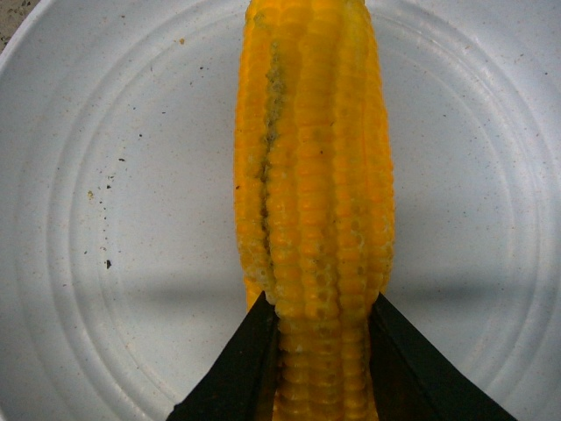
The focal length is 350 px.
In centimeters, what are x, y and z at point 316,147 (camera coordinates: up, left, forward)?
(1.5, -0.8, 8.0)

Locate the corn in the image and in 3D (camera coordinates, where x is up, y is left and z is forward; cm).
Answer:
(316, 211), at (0.1, -0.8, 7.9)

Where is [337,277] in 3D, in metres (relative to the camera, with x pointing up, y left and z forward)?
(-0.015, -0.013, 0.081)

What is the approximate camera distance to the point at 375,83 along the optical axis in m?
0.087

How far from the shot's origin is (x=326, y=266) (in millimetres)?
80

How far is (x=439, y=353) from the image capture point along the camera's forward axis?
70 millimetres

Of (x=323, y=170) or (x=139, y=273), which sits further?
(x=139, y=273)

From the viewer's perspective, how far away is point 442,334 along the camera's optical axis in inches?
5.04

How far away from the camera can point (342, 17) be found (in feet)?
0.269

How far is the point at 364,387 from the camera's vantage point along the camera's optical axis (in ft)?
0.282

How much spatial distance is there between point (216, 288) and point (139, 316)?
3.0 cm

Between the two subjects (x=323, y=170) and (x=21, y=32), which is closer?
(x=323, y=170)

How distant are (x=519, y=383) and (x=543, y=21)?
0.123m

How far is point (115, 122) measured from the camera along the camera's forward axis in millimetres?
124

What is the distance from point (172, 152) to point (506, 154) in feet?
0.399

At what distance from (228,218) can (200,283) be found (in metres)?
0.026

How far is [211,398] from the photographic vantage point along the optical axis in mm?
62

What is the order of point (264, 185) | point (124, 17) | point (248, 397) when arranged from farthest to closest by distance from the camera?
point (124, 17), point (264, 185), point (248, 397)
